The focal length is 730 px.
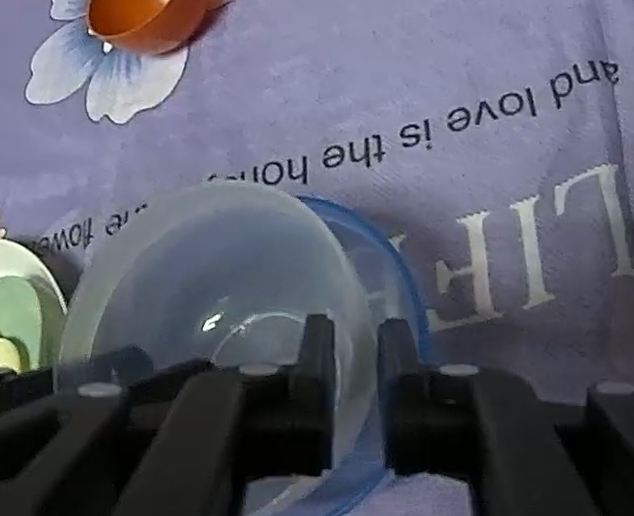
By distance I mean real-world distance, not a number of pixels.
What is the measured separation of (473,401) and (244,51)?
0.26m

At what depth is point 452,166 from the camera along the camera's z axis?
25.1 cm

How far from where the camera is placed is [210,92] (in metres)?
0.32

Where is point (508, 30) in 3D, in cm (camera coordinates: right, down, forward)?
(7.3, -8.6, 26.1)

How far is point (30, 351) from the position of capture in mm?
301

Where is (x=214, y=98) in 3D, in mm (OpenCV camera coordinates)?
(-47, -71, 319)

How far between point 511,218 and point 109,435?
17.6cm

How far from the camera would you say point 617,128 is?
0.23m

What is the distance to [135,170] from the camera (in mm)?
325

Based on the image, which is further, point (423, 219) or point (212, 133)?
point (212, 133)

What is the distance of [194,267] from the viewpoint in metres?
0.18

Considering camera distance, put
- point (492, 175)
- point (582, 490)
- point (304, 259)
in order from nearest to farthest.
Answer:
1. point (582, 490)
2. point (304, 259)
3. point (492, 175)

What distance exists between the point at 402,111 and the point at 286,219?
0.12m

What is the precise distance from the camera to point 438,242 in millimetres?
243

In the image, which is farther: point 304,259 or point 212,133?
point 212,133

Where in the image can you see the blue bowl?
(404, 285)

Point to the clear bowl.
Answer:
(218, 278)

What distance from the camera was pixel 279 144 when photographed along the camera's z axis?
0.29 m

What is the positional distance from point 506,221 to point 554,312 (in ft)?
0.12
